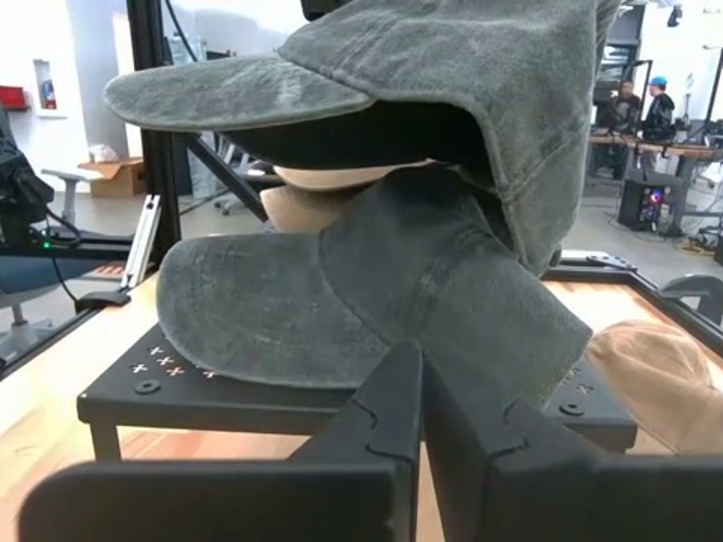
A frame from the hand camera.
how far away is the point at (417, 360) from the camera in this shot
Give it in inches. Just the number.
3.5
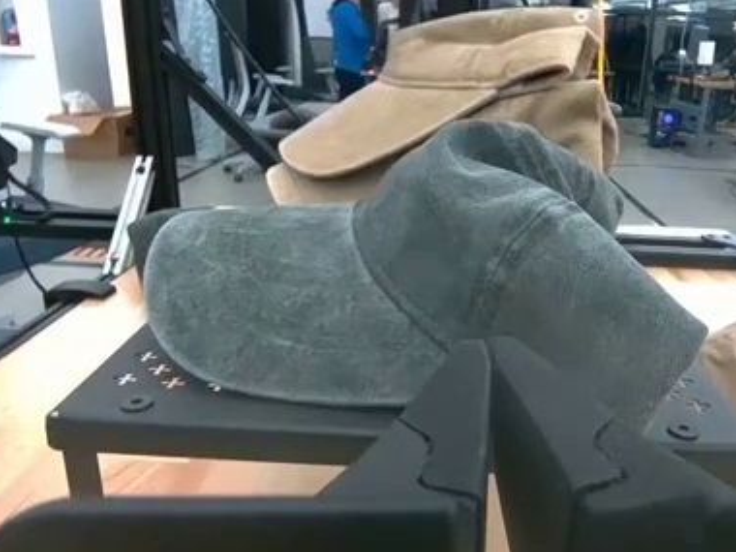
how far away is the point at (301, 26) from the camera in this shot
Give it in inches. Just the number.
206.4
